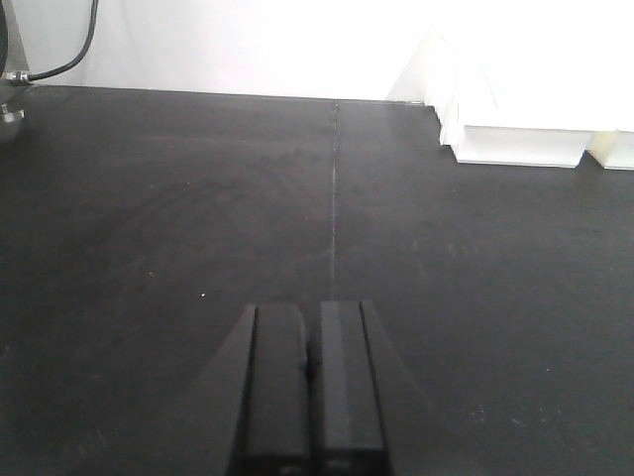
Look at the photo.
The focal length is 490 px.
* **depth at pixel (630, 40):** 26 inches.
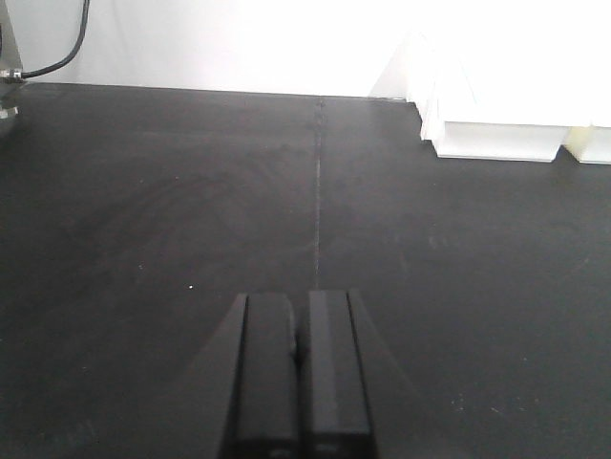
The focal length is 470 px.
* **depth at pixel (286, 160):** 21 inches.
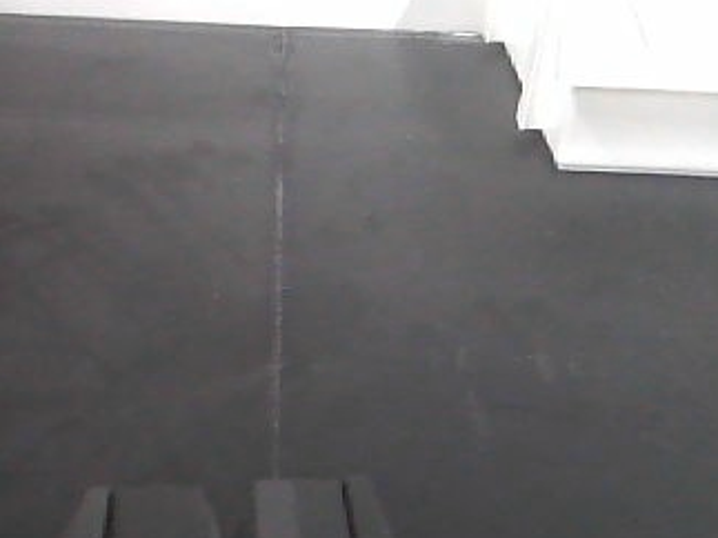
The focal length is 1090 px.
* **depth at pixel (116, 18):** 28 inches.
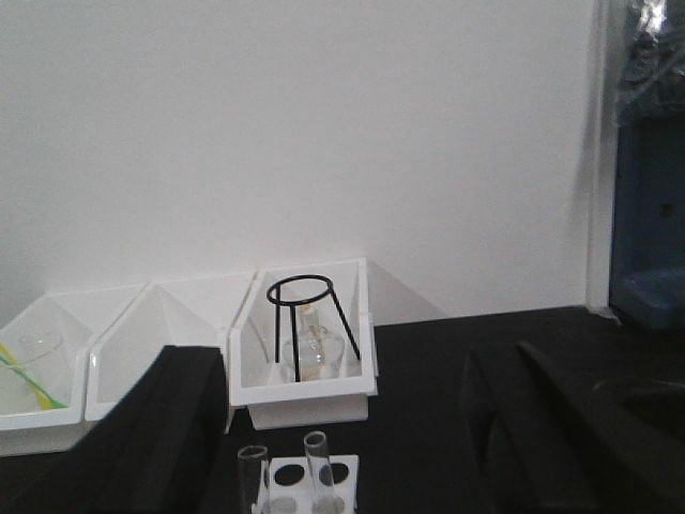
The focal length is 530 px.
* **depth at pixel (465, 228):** 29 inches.
